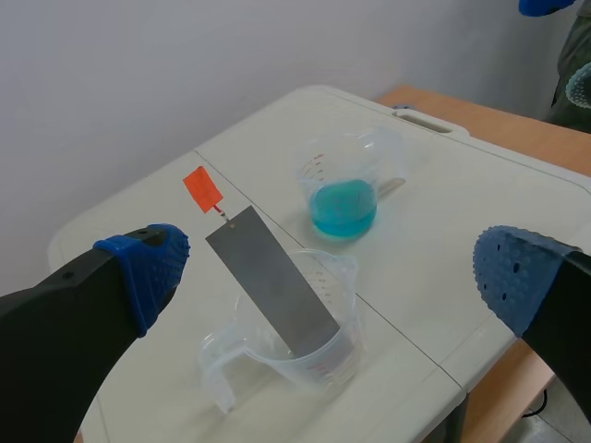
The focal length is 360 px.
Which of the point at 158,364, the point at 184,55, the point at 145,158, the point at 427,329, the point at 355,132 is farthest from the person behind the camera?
the point at 145,158

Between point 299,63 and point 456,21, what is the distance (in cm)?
50.6

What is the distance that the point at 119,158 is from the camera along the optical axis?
704 millimetres

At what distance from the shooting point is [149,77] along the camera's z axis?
2.168 feet

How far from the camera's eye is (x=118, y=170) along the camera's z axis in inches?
28.11

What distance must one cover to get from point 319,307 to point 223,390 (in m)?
0.10

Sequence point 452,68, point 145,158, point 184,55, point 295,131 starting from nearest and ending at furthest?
point 295,131 < point 184,55 < point 145,158 < point 452,68

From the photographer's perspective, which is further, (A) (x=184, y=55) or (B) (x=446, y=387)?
(A) (x=184, y=55)

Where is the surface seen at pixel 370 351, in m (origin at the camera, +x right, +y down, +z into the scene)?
(0.063, 0.106, 0.314)

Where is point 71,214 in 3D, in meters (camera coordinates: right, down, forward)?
(-0.442, -0.028, 0.701)

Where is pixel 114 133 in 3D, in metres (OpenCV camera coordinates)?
(-0.344, -0.180, 0.677)

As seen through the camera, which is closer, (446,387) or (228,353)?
(228,353)

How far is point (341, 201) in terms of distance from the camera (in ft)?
1.23

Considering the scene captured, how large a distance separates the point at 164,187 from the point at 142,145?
0.19 metres

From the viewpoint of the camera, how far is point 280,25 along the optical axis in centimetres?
73.5

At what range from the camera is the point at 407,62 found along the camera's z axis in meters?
0.96

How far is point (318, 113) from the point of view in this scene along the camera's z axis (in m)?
0.62

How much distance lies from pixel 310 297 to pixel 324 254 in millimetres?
39

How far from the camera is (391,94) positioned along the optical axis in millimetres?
1013

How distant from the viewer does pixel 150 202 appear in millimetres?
560

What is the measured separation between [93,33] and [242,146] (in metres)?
0.30

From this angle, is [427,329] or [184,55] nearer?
[427,329]

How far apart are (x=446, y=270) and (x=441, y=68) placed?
898 millimetres
